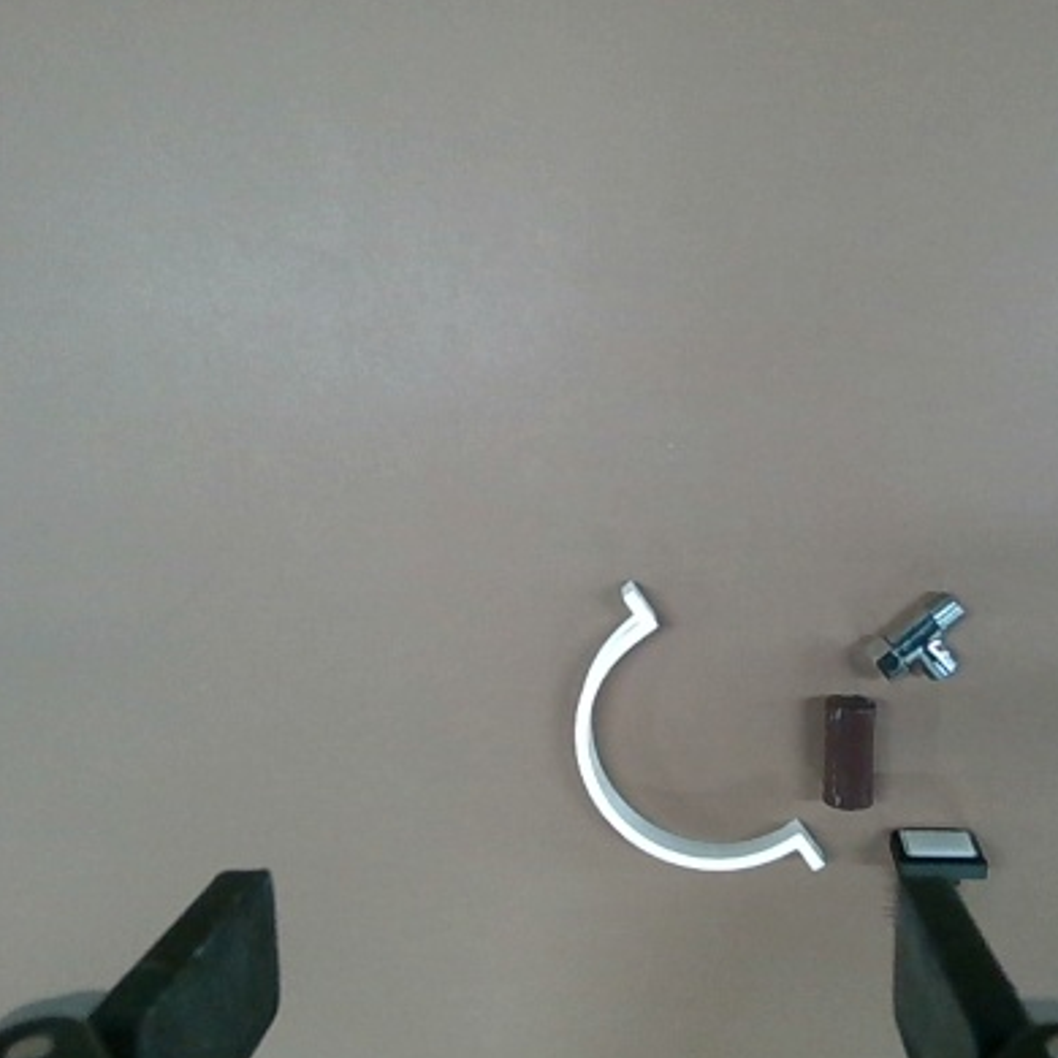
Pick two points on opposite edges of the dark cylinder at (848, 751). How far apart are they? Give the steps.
Actual size ≈ 6.6 cm
Opposite edges: (847, 810), (850, 696)
Size in the image = √((850 - 847)² + (810 - 696)²) = 114 px
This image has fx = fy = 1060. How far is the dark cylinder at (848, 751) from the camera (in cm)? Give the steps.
Distance from the camera = focal length × actual size / size in the image = 1060 × 6.6 / 114 = 61.4 cm
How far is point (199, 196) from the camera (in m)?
0.600
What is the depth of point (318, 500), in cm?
62.0
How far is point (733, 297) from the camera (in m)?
0.595
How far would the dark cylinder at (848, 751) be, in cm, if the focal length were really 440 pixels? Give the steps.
Distance from the camera = focal length × actual size / size in the image = 440 × 6.6 / 114 = 25.5 cm
